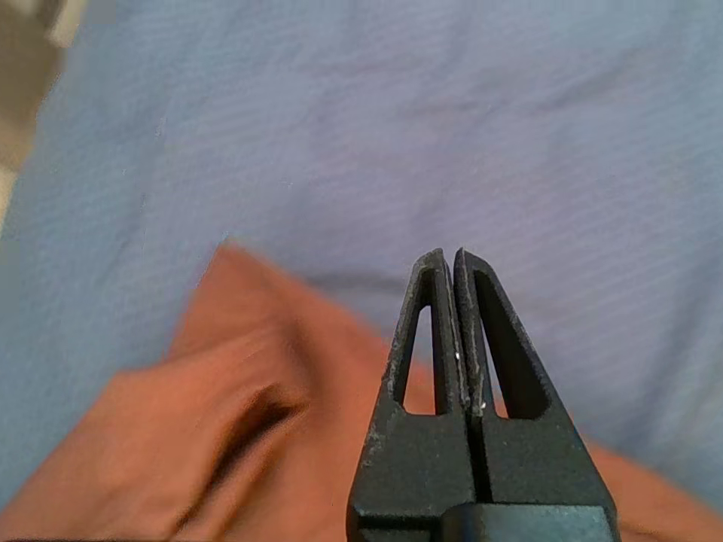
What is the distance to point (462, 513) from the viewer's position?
0.216 ft

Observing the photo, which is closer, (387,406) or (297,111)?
(387,406)

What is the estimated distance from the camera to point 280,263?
0.853 ft

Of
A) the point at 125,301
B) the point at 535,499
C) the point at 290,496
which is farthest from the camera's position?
the point at 125,301

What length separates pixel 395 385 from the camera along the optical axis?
0.089m

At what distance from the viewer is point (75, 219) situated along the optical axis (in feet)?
0.936

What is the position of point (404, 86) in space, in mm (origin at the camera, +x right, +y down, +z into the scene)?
(26, -109, 286)

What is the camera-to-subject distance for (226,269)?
0.834ft

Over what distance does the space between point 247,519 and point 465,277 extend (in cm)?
16.3

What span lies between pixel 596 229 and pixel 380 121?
134 millimetres

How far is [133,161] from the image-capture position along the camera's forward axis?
29.2cm

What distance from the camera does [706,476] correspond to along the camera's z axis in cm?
20.0

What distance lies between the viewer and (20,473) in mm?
245

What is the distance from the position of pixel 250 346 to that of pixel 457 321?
143 mm

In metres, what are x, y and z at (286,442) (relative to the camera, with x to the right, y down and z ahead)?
(-0.032, 0.075, 0.217)

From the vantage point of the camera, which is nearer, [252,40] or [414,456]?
[414,456]

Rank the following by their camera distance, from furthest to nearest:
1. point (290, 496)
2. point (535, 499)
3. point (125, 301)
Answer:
1. point (125, 301)
2. point (290, 496)
3. point (535, 499)

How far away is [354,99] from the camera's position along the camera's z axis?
287mm

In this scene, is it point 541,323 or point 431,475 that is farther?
point 541,323

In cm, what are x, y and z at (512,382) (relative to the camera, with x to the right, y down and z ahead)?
(2.9, 2.1, 9.0)

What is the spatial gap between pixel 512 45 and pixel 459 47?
0.104 ft

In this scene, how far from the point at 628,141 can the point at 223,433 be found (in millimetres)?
249

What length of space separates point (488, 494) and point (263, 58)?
29.2 cm
